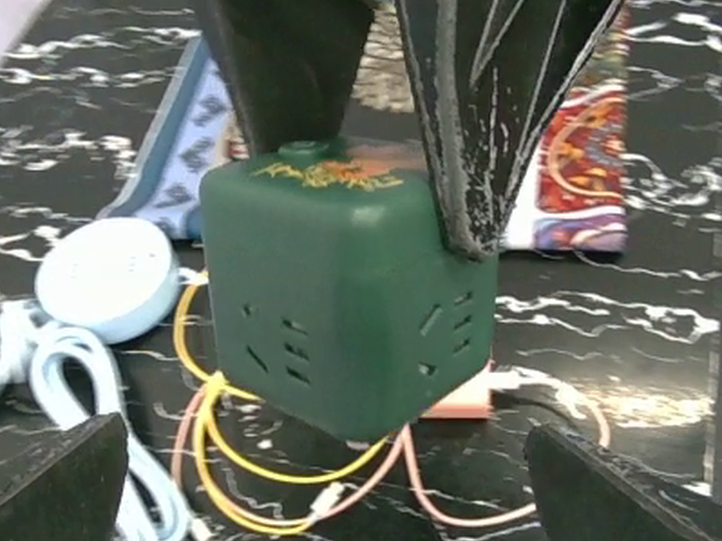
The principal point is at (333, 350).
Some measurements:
Query: Position of the white adapter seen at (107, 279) w.r.t. the fingertips, camera axes x forward, y left, z up, in centimeters.
Result: (36.2, 16.2, 7.1)
